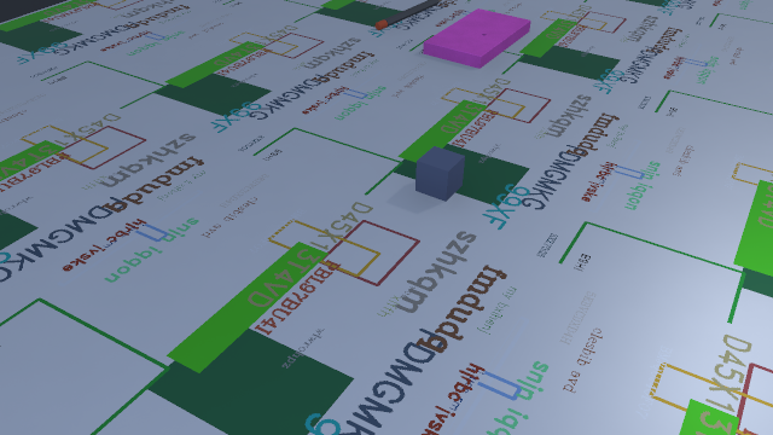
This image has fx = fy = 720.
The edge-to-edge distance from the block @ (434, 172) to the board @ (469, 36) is 18.8 centimeters.
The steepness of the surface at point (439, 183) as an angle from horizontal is 90 degrees.
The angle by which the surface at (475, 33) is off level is 0 degrees.
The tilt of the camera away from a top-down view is 55 degrees.
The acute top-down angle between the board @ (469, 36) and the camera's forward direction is 32 degrees.
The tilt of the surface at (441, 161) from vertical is 89 degrees.
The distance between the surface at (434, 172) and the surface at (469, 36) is 25.8 centimeters.
